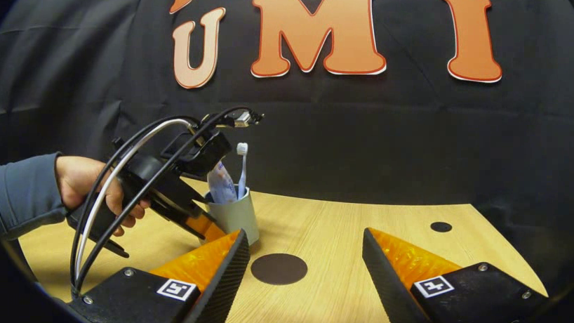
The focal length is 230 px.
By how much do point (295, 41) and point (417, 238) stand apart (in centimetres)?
58.2

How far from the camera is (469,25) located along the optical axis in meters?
0.28

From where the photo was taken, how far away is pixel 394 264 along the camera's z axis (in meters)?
0.10

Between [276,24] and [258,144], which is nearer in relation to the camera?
[276,24]

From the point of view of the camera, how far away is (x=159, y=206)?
0.864 ft

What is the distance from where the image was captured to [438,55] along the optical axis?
1.159 feet

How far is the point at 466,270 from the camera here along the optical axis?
0.07 meters

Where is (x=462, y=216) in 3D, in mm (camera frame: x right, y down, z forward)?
(416, 168, 403)

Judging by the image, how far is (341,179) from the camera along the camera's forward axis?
1.861ft

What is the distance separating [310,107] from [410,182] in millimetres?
330

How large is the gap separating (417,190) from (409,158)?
4.06 inches

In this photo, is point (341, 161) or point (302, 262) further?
point (341, 161)

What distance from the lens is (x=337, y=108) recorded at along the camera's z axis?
0.51 m

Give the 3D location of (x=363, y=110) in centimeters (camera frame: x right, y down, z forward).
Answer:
(17.4, -13.0, 48.1)

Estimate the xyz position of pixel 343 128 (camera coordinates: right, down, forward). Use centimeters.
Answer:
(13.4, -8.9, 51.7)

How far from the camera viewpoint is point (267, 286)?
28.7 cm

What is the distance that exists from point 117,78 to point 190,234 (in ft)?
2.87

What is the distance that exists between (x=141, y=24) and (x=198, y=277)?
1.14m

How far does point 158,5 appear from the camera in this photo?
628 mm

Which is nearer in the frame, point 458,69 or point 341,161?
point 458,69

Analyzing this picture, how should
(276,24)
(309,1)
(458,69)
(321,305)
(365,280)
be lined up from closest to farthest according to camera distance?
(321,305)
(365,280)
(458,69)
(309,1)
(276,24)

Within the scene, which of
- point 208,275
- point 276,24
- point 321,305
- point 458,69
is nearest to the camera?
point 208,275

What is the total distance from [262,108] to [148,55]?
63.8 cm
